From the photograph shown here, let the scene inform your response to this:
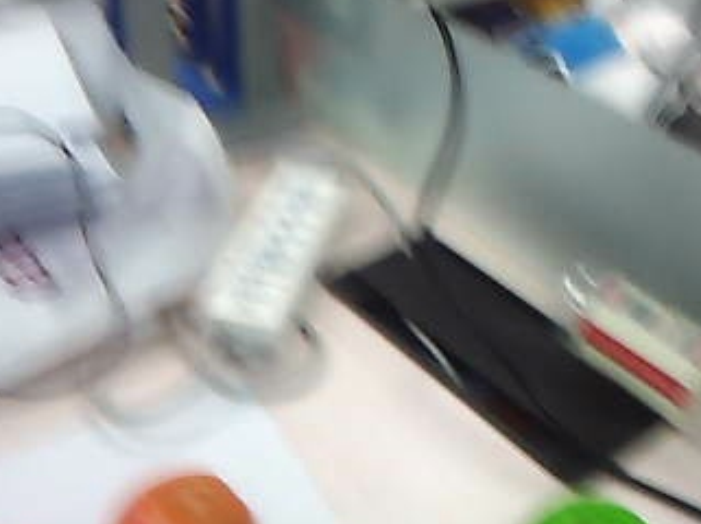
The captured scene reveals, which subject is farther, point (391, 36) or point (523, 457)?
point (391, 36)

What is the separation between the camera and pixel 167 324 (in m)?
0.720

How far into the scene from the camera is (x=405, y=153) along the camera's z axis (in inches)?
34.21

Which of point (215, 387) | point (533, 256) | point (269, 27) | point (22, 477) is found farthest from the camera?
point (269, 27)

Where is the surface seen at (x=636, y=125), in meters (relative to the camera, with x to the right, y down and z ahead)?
(0.191, -0.091, 0.654)

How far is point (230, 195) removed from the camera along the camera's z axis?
2.533 ft

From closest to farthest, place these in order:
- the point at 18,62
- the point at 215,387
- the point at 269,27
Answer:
the point at 215,387, the point at 18,62, the point at 269,27

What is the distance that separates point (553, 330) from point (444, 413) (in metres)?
0.117

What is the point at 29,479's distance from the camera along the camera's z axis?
612 mm

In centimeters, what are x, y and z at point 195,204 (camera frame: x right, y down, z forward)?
(-11.4, -4.3, 74.5)

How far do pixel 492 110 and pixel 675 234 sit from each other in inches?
7.01

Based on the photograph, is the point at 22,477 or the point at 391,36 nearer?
the point at 22,477

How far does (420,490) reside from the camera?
0.612 metres

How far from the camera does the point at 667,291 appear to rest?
68.9cm

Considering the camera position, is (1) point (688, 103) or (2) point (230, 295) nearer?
(2) point (230, 295)

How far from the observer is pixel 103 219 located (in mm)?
760

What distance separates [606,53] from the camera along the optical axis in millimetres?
955

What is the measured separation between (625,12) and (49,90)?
1.909 feet

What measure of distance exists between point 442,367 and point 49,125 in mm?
351

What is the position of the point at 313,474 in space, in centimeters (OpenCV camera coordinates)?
(-2.3, 13.2, 62.0)

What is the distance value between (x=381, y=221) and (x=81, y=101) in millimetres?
256

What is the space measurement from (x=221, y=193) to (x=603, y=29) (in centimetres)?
45.3

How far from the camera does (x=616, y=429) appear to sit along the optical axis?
0.641 m
